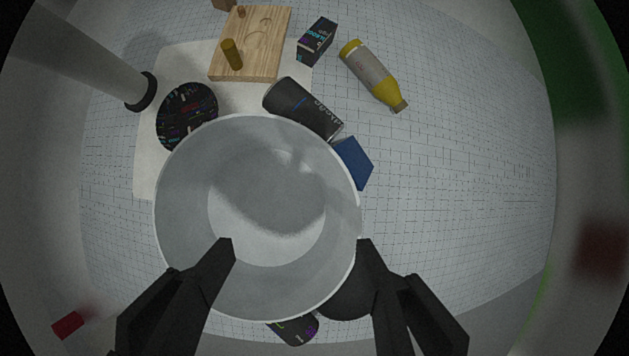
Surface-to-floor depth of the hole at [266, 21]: 0.6 cm
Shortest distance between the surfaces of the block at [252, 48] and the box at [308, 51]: 2.8 cm
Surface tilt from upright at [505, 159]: 90°
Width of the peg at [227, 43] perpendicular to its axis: 2.2 cm
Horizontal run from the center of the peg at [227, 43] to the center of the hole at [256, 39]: 6.4 cm
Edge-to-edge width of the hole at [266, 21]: 2.4 cm
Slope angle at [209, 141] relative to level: 88°
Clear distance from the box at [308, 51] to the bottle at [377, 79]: 2.8 cm
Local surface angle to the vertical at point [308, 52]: 1°
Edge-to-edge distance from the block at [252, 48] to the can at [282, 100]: 2.1 cm
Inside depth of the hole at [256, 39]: 0.4 cm
